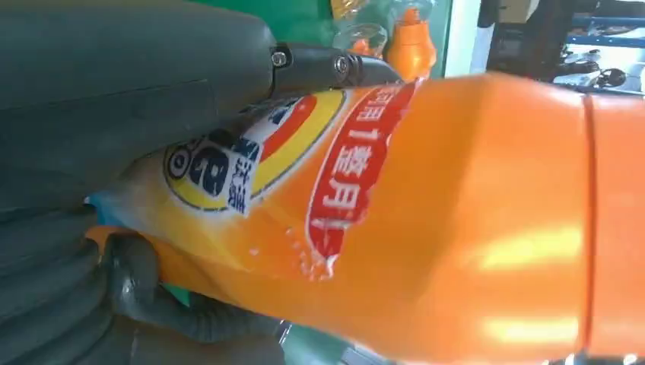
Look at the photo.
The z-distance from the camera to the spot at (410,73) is 44.3 cm.
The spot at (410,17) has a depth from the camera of 42.6 cm.
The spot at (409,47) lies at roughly 43.1 cm from the camera.
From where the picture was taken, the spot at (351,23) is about 37.1 cm away.
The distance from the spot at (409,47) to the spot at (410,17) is 3.8 cm.
